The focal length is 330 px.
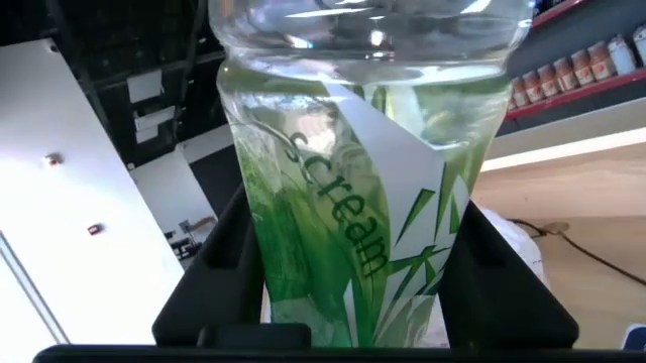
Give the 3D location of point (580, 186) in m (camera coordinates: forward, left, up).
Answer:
(0.529, -0.421, -0.004)

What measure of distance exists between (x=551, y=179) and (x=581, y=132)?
13.4 centimetres

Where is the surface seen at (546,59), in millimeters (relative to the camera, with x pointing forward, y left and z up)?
(1862, -1288, 708)

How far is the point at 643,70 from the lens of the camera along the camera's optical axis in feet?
4.798

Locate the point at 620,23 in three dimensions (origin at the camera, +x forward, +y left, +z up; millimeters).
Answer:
(1583, -1451, 779)

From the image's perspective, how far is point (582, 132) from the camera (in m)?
0.448

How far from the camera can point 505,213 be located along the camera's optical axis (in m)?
0.674

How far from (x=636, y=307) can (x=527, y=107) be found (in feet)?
5.764

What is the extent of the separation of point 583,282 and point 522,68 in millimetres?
1964

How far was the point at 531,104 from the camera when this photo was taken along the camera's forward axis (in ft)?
5.910

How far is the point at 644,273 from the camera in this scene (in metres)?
0.385

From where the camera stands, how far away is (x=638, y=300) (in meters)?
0.357

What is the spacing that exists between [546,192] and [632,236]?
144 millimetres

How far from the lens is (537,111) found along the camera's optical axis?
1.858m

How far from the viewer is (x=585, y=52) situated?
1606 mm

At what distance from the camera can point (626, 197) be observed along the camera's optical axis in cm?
48.6

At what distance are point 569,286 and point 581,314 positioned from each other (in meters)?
0.057

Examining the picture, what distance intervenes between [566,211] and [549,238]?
66 mm
